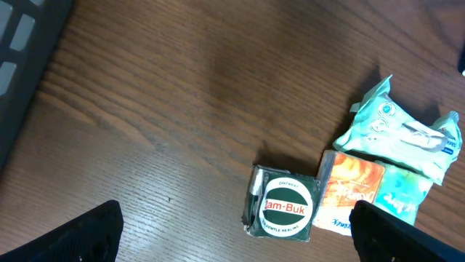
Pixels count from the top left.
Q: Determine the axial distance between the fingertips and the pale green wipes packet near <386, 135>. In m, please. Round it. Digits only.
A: 0.12
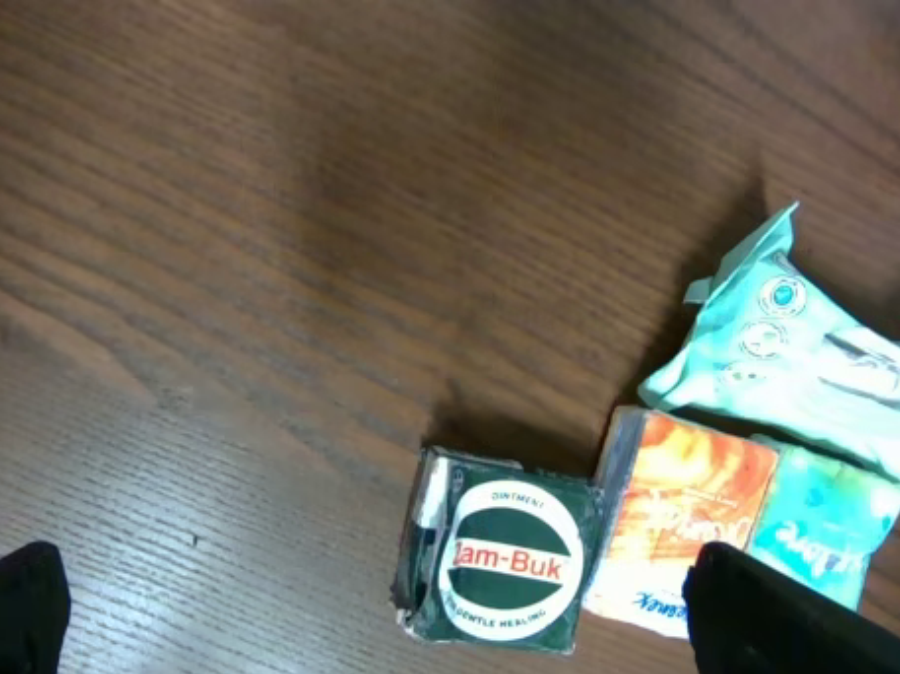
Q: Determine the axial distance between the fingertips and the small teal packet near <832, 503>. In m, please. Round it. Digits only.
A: 0.10
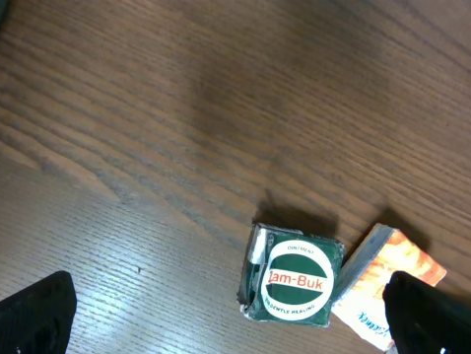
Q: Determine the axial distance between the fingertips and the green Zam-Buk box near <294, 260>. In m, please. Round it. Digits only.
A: 0.10
